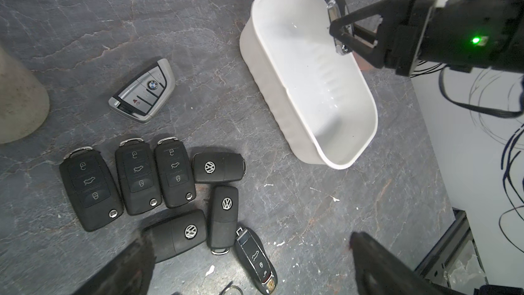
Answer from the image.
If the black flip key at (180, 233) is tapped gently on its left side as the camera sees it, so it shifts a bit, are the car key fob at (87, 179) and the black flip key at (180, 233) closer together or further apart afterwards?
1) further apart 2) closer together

1) further apart

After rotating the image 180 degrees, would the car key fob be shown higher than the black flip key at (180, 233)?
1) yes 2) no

2) no

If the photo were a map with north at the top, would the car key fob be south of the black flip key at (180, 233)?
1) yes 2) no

2) no

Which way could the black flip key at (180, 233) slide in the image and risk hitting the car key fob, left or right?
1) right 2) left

2) left

